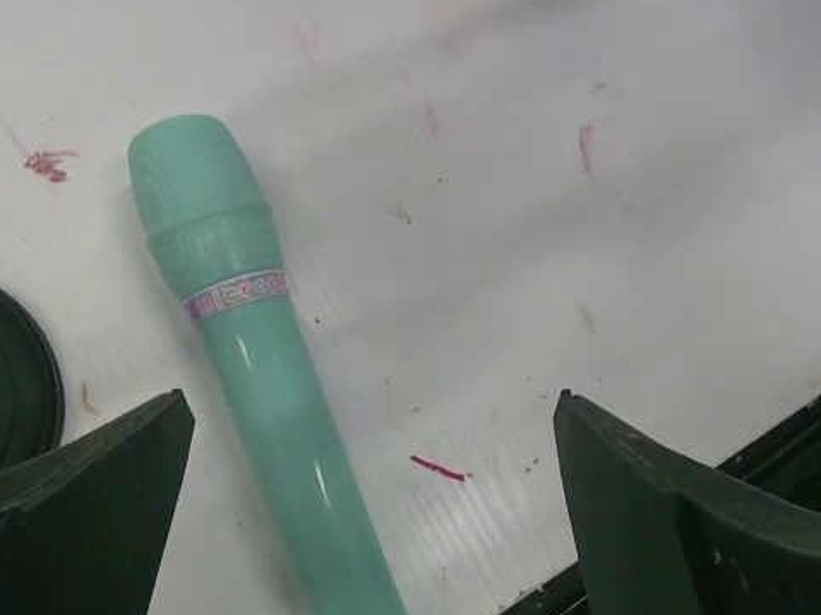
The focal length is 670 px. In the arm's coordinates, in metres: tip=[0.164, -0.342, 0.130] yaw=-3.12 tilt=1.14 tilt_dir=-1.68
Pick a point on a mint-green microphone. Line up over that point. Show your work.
Mint-green microphone: at (203, 208)
Spot straight below the gripper: (317, 441)
Offset right in the picture ≈ -0.041 m
Offset up in the picture ≈ 0.074 m
Picture right, in the arm's axes = (cos(yaw), sin(yaw)) = (cos(-3.12), sin(-3.12)) = (-1.000, -0.022)
Picture up, in the arm's axes = (-sin(yaw), cos(yaw)) = (0.022, -1.000)
Move = offset right × picture right + offset up × picture up = -0.041 × (-1.000, -0.022) + 0.074 × (0.022, -1.000) = (0.043, -0.073) m
Target = tip + move = (0.164, -0.342) + (0.043, -0.073) = (0.207, -0.415) m
Distance to move = √(0.043² + (-0.073)²) = 0.085 m
Lined up to begin with (within 0.02 m)? 0.085 ≥ 0.02, so no
